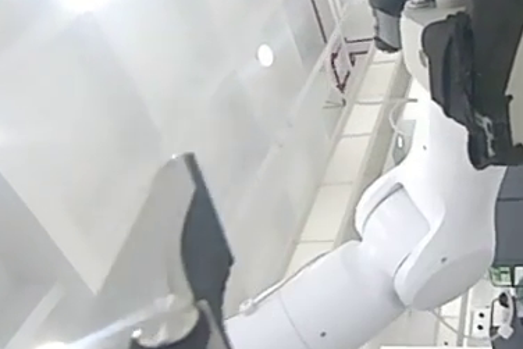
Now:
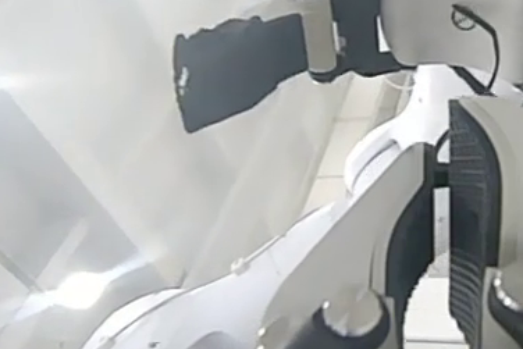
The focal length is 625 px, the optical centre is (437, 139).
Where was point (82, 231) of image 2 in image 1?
[54, 298]
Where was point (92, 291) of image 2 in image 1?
out of view
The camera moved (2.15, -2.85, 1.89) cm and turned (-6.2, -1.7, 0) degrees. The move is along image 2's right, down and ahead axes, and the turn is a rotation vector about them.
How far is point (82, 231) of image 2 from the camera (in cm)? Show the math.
In image 1: (54, 298)
Lens distortion: small
With the camera's turn undone = (54, 298) rotated by (6.2, 1.7, 0) degrees = (87, 226)
Disparity in x = 87 - 82 = 5 px, too small to triangulate
Estimated depth ≈ 378.5 cm
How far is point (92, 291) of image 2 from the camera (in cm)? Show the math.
In image 1: out of view, so can't triangulate
Estimated depth ≈ 380.8 cm
